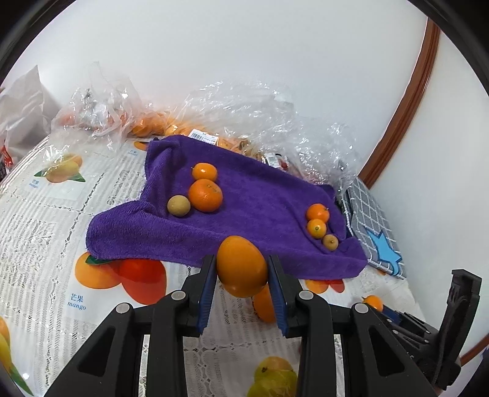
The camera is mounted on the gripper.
Prompt: With image x growing to the right, if the target is the oval orange fruit at x=316, y=228 and the gripper is at the yellowish fruit at x=179, y=204, is the error (target x minus gripper x) positive or negative?
Response: positive

Prompt: If this photo were turned upside down, would the oval orange fruit at x=316, y=228 show up to the left or right of the yellowish fruit at x=179, y=204?
Response: left

